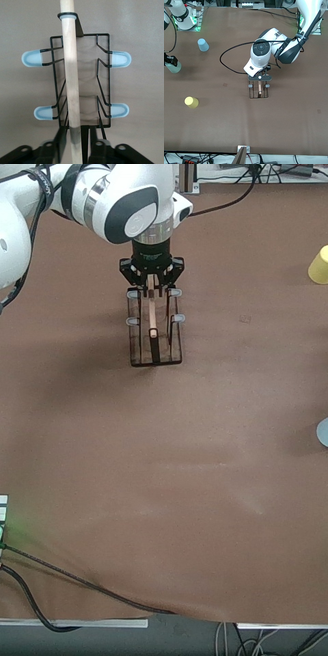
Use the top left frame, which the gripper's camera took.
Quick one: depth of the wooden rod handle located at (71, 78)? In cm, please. 13.3cm, roughly.
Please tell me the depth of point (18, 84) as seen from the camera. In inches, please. It's about 13.2in away.
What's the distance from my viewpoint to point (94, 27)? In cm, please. 29.3cm, roughly.
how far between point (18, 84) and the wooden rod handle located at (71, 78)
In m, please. I get 0.251m.
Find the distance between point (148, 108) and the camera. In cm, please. That's 32.4cm.
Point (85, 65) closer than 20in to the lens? yes
